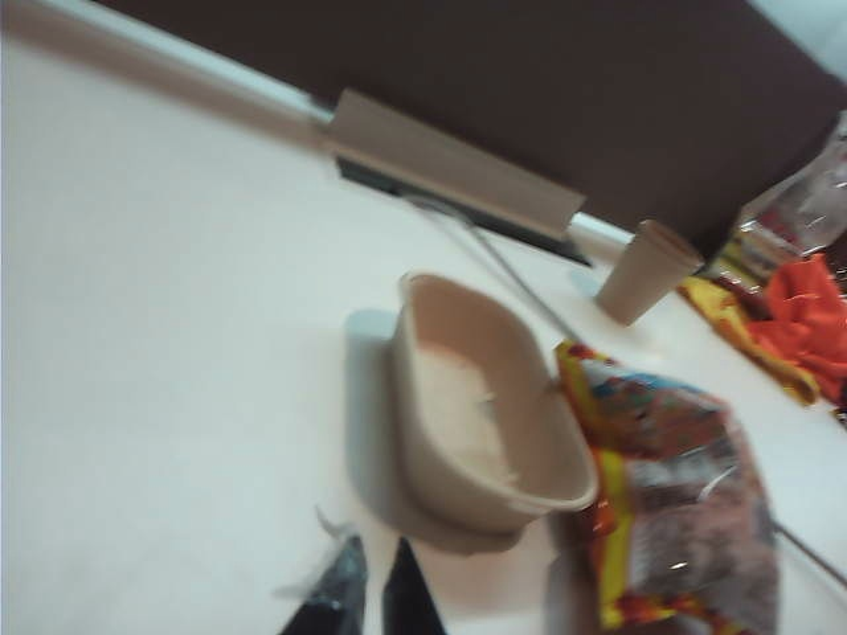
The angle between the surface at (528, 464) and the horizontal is 65 deg.
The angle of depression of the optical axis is 29 deg.
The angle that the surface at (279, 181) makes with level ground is 0 deg.
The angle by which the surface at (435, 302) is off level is 70 deg.
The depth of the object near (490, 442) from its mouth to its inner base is 47 mm.
